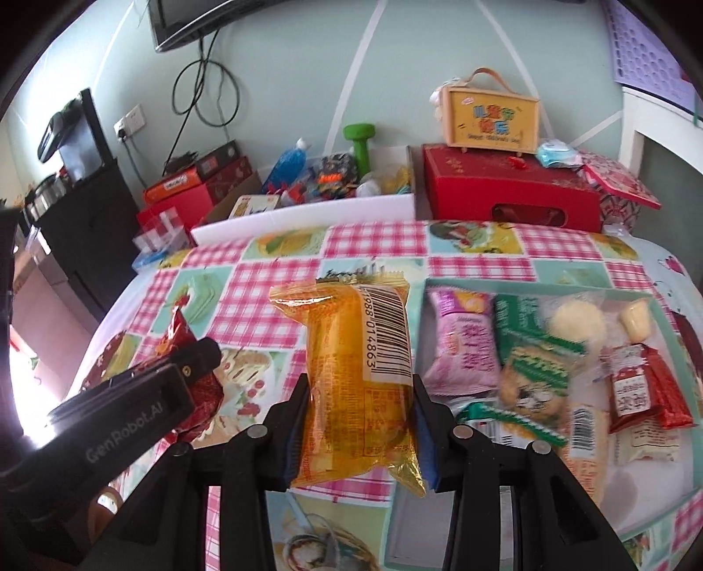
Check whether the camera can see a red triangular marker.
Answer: No
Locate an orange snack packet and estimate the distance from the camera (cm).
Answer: (360, 373), 9.5 centimeters
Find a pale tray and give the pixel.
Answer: (408, 522)
